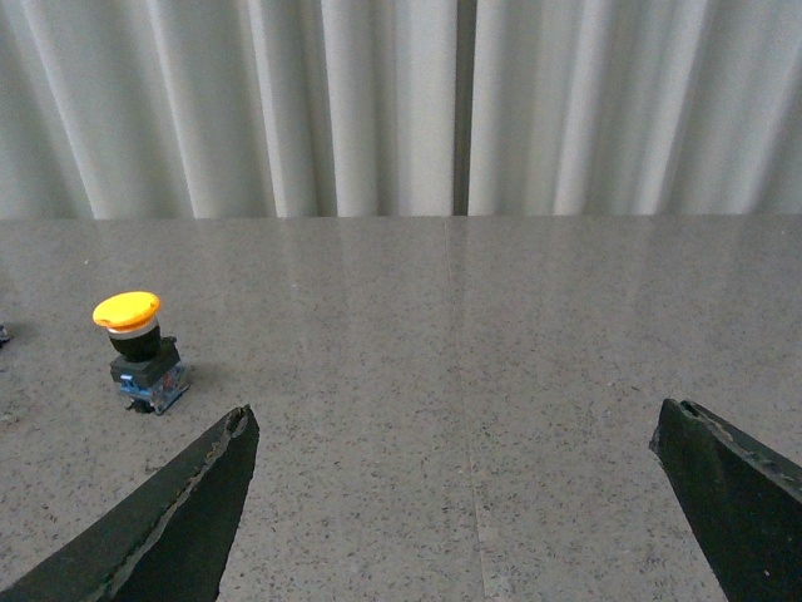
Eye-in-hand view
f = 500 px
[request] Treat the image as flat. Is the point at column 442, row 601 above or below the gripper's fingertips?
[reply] below
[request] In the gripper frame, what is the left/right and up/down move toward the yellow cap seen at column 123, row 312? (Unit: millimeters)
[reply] left by 182 mm / down by 88 mm
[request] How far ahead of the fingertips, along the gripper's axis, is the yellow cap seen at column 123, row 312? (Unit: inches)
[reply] 7.4 in
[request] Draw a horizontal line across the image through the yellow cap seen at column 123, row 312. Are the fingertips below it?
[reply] yes
